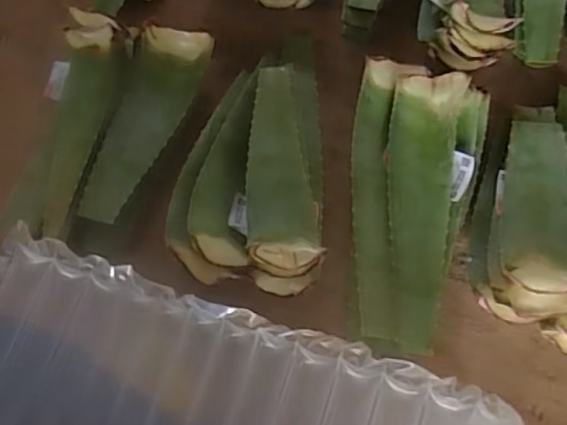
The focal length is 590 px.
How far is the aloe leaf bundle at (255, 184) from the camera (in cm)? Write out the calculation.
Edge pixels: (289, 42), (297, 295)
Real size ≈ 37.4 cm
Size in pixels = √((297 − 289)² + (295 − 42)²) = 253 px
Depth = focal length × real size ÷ size in pixels = 590 × 37.4 ÷ 253 = 87.2 cm
